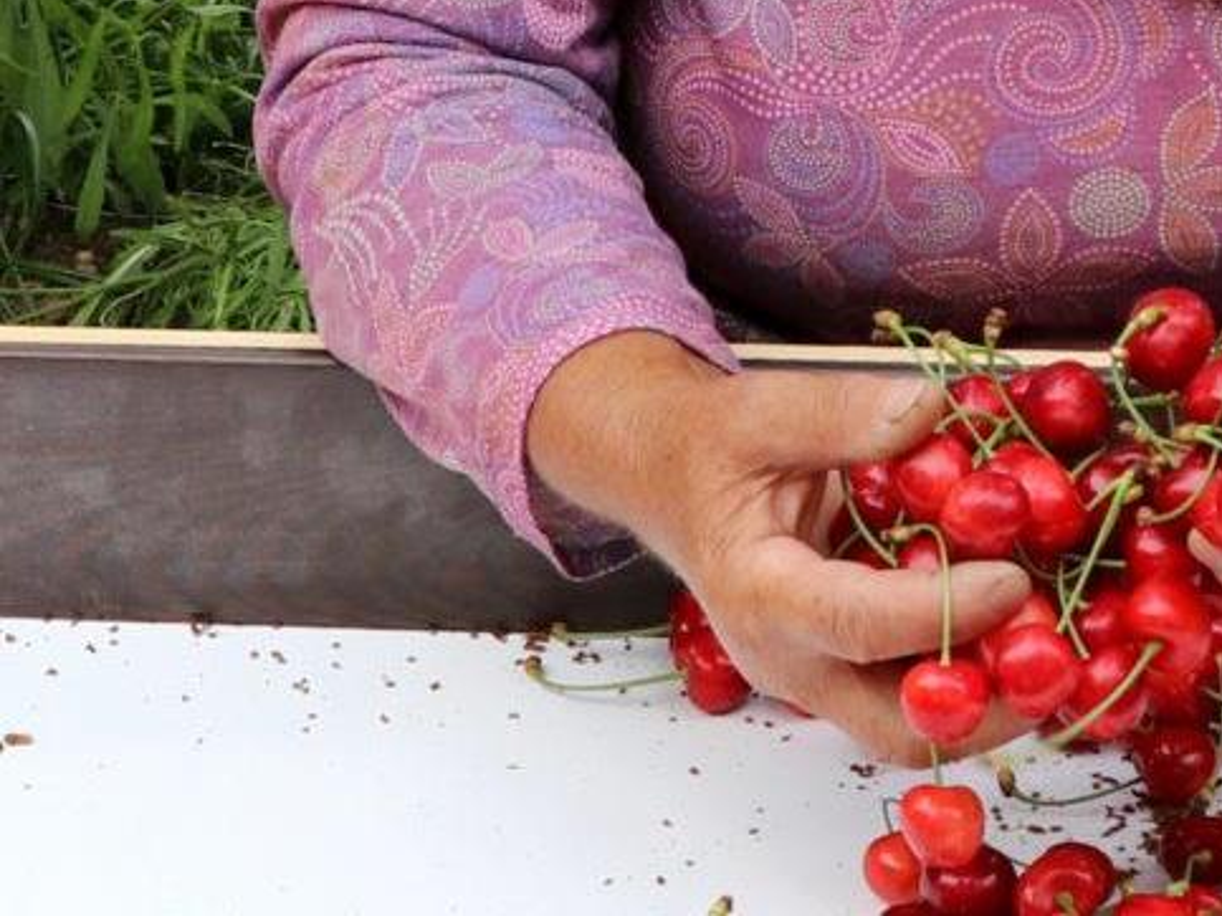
Camera-to-point at (428, 598) range? Use cm.
=> ~111.3 centimetres
Need the closer of the point at (266, 590) and the cherry at pixel (1046, 499) to the camera.
=> The cherry at pixel (1046, 499)
How far does the point at (864, 687) lie from the point of view of this shot? Use cm.
=> ~89.7 centimetres
Compute the depth of the point at (231, 380) in camera coordinates. Use cm.
=> ~109.2 centimetres
what is distance between the point at (428, 598) and the cherry at pixel (1046, 499)
Use cm.
=> ~28.3 centimetres
